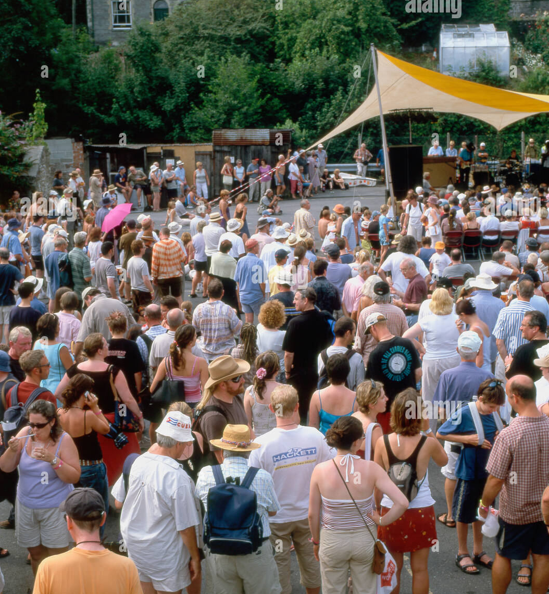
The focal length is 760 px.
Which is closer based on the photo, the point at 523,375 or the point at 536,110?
the point at 523,375

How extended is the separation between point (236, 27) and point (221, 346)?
2884cm

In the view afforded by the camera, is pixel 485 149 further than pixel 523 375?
Yes

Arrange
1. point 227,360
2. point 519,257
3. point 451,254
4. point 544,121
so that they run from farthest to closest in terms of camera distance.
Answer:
point 544,121 > point 519,257 > point 451,254 > point 227,360

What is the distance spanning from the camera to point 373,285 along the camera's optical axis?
6994 millimetres

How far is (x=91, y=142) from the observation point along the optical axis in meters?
30.6

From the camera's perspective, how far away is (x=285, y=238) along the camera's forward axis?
10.7 m

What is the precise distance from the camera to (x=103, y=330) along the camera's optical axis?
717 centimetres

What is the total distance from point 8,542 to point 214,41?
3041 cm

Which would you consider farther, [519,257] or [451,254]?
[519,257]

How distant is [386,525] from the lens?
425 centimetres

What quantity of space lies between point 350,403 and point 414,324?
2229 millimetres

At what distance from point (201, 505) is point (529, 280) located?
4.18 metres

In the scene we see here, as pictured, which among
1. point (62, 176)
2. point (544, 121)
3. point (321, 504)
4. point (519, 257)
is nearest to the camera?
point (321, 504)

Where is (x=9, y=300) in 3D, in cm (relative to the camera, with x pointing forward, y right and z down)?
(988, -342, 5)

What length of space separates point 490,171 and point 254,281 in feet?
50.8

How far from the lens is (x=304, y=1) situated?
33.8 metres

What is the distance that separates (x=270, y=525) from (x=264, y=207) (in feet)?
53.2

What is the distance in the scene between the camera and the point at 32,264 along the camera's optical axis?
13079mm

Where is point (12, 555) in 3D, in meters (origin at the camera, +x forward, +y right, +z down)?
(5.41, -1.86, 1.83)

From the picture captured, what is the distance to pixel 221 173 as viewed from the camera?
78.0 feet

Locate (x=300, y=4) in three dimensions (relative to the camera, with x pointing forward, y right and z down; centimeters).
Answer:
(3391, 114, -1295)

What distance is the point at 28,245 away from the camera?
43.2ft
